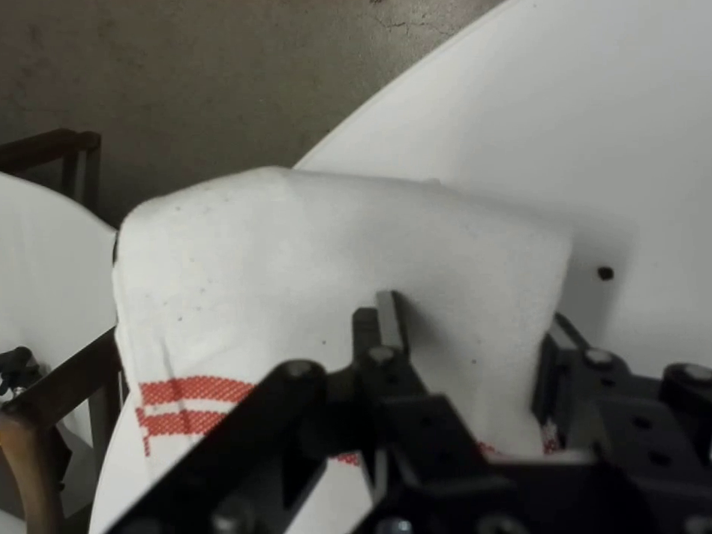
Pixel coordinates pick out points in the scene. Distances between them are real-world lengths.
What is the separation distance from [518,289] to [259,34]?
971mm

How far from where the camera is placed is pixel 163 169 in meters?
1.14

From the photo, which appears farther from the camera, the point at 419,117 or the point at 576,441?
the point at 419,117

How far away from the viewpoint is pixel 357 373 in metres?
0.12

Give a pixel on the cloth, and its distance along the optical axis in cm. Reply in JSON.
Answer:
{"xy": [291, 274], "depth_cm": 17.3}

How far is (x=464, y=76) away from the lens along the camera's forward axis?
17.9 cm

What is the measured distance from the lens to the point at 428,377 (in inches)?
6.49

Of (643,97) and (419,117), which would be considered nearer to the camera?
(643,97)

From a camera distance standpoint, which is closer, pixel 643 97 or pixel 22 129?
pixel 643 97

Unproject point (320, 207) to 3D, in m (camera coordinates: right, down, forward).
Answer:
(-0.011, -0.018, 0.169)

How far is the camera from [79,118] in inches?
46.47

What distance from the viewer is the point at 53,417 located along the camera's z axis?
20.50 inches

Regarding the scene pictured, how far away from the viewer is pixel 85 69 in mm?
1142

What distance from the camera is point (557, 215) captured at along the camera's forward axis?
0.18 meters

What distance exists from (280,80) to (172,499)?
1.00 meters

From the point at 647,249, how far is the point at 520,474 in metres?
0.11

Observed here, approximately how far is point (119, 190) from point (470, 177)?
1.16 metres

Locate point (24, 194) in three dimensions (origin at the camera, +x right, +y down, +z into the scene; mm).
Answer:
(-434, -95, 717)
